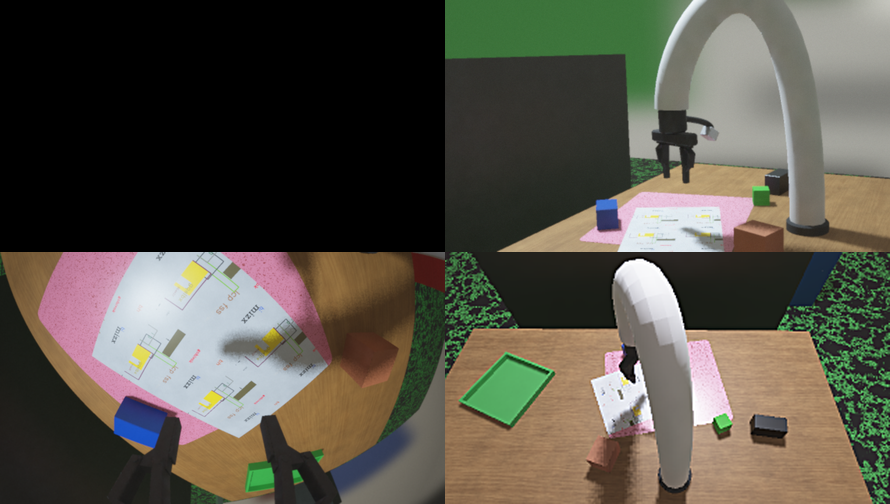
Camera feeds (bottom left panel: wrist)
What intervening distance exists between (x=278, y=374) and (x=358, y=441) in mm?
475

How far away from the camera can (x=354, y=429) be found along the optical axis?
1.162 feet

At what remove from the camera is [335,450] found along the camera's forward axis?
1.347 feet

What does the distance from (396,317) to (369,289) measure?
112mm

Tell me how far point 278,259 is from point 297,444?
1.228 feet

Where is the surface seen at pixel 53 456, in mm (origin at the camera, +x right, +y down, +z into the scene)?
(-468, 217, 250)

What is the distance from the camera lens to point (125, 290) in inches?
6.01

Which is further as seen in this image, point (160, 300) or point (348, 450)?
point (348, 450)

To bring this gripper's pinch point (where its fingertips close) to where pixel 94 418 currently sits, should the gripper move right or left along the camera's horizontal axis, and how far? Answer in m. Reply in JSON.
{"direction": "left", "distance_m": 0.451}

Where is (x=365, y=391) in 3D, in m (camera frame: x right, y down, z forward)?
(0.311, 0.029, 0.269)

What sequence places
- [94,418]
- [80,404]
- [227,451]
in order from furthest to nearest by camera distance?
[94,418] → [80,404] → [227,451]

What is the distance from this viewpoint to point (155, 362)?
0.210 metres

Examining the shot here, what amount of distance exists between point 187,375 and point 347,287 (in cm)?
25.7

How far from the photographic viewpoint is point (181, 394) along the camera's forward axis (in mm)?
243

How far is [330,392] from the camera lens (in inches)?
10.29

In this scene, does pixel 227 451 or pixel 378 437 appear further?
pixel 378 437

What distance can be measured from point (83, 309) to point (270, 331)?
9.85 inches

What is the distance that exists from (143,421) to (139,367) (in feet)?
0.262

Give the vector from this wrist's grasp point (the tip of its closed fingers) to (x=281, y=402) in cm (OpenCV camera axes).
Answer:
(9.8, 0.8, 14.4)

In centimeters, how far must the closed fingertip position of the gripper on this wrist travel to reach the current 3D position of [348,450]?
59.6

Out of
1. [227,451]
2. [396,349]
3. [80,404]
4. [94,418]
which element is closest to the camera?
[396,349]

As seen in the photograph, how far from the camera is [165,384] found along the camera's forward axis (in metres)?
0.231

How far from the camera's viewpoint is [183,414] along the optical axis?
0.268 meters

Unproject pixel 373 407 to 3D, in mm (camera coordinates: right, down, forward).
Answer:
(398, 77, 307)

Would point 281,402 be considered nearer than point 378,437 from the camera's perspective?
Yes

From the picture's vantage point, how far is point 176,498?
0.637m

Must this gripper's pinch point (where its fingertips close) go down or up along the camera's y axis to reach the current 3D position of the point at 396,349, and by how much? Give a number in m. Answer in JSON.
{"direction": "up", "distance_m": 0.073}
